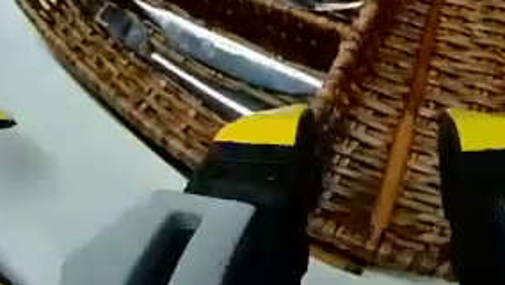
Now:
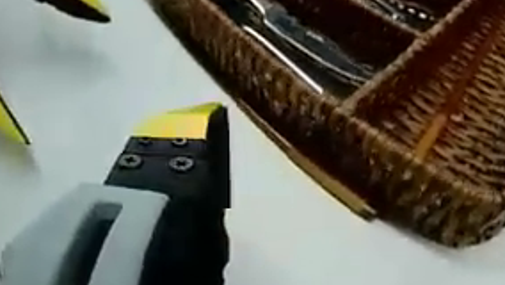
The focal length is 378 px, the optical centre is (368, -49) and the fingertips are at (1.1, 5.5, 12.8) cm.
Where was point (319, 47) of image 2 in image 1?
[234, 62]
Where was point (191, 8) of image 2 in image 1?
[84, 62]
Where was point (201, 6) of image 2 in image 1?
[94, 53]
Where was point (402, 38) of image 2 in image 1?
[326, 35]
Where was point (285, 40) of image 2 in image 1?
[196, 61]
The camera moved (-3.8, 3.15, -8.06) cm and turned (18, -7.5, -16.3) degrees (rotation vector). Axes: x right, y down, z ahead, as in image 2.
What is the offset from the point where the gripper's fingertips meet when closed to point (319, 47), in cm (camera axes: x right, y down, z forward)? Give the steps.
Same point in image 1: (234, 62)
Lens distortion: large, but it mostly cancels out here
With the camera's turn undone = (234, 62) rotated by (-18, 7.5, 16.3) degrees = (228, 156)
Disparity in y = 156 − 47 = 109 px
Pixels from centre = 156 − (-49) = 205 px
Depth = (focal length × move down − pixels from centre × move ahead) / disparity = (378 × 3.15 − 205 × (-8.06)) / 109 = (1190.7 − (-1652.3)) / 109 = 2843 / 109 = 26.1 cm
Right of the camera ≈ -3.5 cm
Down from the camera ≈ 6.8 cm
From the fingertips = (right, down, depth) − fingertips = (-3.5, 6.8, 26.1) − (1.1, 5.5, 12.8) = (-4.6, 1.3, 13.3) cm
Would the fingertips close on that exact spot? no
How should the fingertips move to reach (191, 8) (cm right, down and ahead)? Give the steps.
Same point in image 1: (84, 62)
Lens distortion: too large to triangulate
Depth ≈ 23.7 cm
Right of the camera ≈ -12.2 cm
Down from the camera ≈ 3.9 cm
From the fingertips = (right, down, depth) − fingertips = (-12.2, 3.9, 23.7) − (1.1, 5.5, 12.8) = (-13.3, -1.6, 10.9) cm
Would the fingertips close on that exact spot? no
